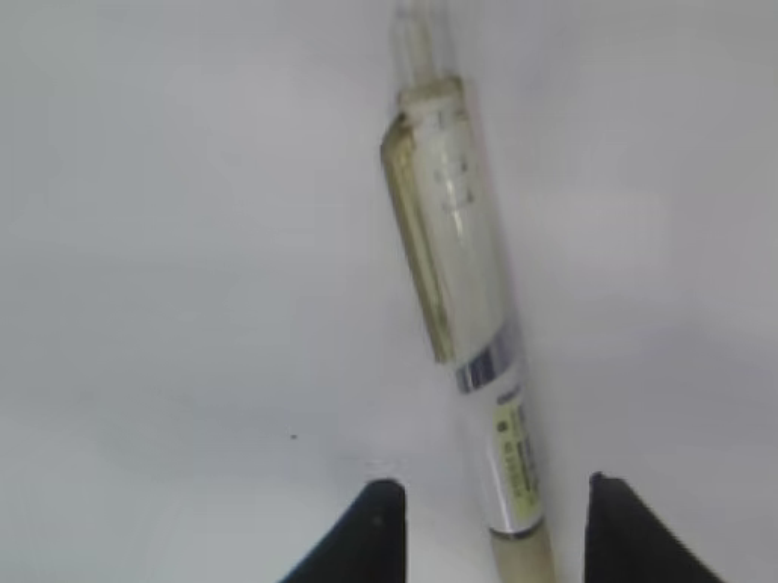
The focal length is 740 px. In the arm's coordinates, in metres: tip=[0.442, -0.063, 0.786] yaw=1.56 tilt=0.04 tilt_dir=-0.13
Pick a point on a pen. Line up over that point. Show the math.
Pen: pixel (476, 410)
Where the gripper would land: (497, 469)
Gap right in the picture ≈ -0.004 m
Gap up in the picture ≈ 0.012 m
Picture right, in the arm's axes = (cos(yaw), sin(yaw)) = (cos(1.56), sin(1.56)) = (0.011, 1.000)
Picture up, in the arm's axes = (-sin(yaw), cos(yaw)) = (-1.000, 0.011)
Move = gap right × picture right + gap up × picture up = -0.004 × (0.011, 1.000) + 0.012 × (-1.000, 0.011) = (-0.012, -0.004) m
Goal = tip + move = (0.442, -0.063) + (-0.012, -0.004) = (0.430, -0.067) m
Distance to move = √((-0.012)² + (-0.004)²) = 0.013 m
Lined up already (within 0.02 m)? 0.013 < 0.02, so yes
